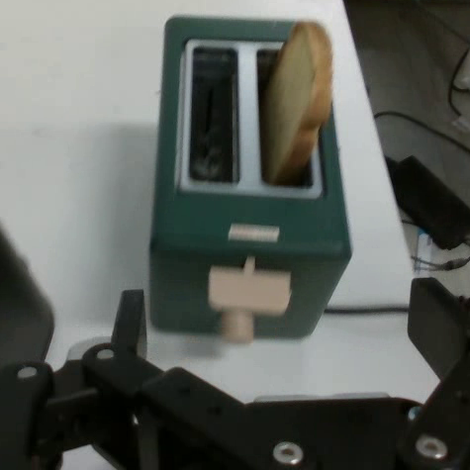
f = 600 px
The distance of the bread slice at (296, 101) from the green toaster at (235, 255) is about 12 cm.
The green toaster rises 16 cm from the table.
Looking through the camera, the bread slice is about 40 cm away.
